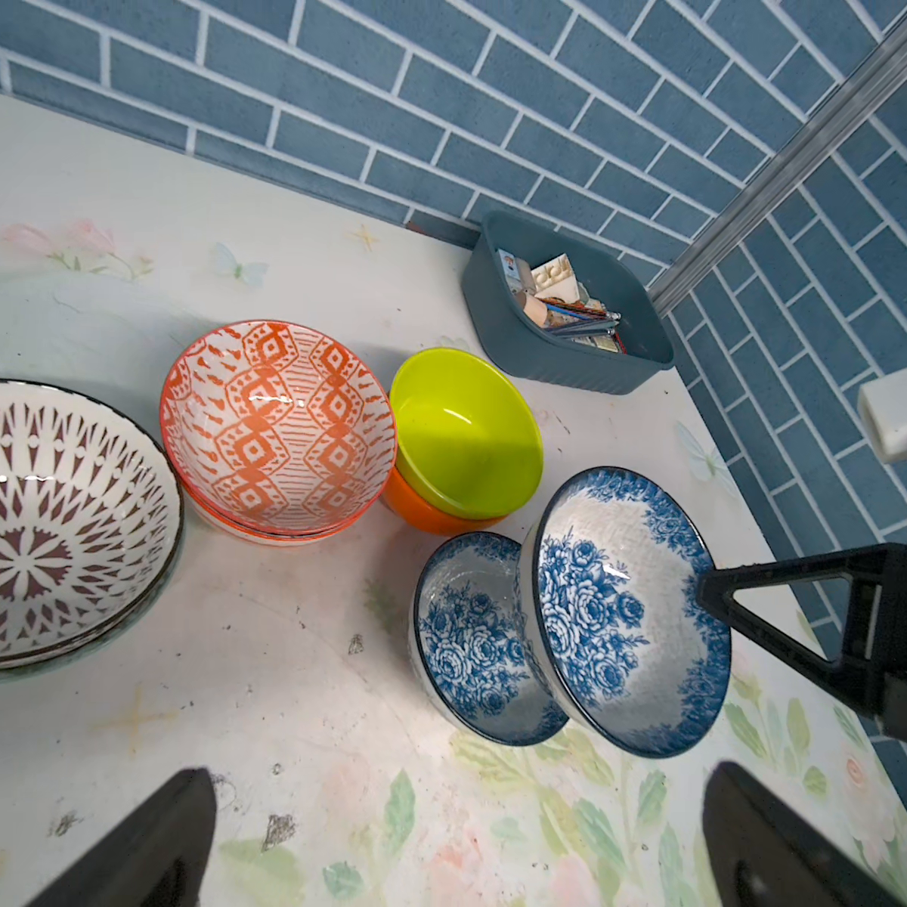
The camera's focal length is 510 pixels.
Gripper needs to go left or right to reach the orange bowl located at (404, 502)?
Answer: Left
By how much should the gripper move forward to bring its tips level with the orange bowl located at (404, 502)?
Answer: 21.8 centimetres
